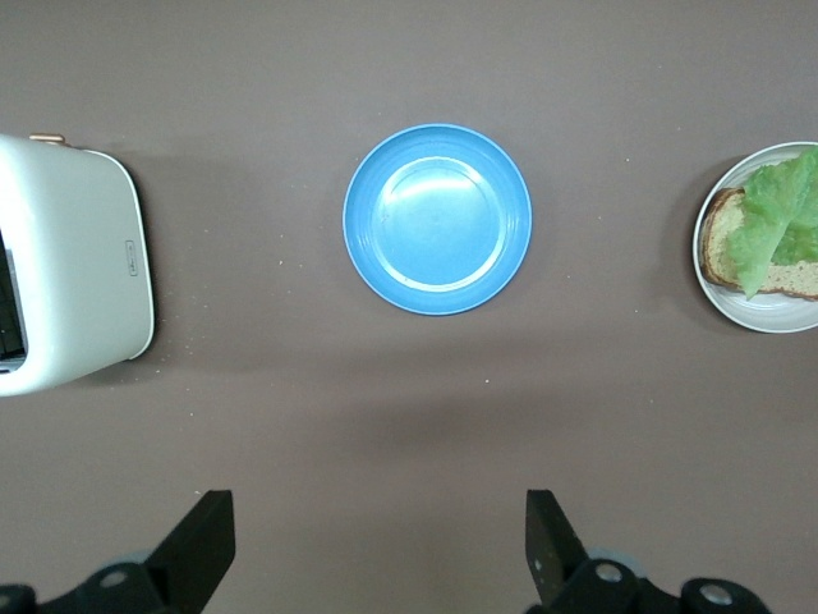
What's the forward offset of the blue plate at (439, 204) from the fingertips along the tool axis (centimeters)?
38.7
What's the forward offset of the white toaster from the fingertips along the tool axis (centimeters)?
27.8
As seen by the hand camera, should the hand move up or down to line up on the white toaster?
up
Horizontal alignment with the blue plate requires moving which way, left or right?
right
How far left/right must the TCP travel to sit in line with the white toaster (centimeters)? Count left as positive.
29.1
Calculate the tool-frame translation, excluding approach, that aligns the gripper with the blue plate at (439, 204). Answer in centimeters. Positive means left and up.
-3.8, 14.6
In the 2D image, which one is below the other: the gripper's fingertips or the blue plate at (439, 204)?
the gripper's fingertips
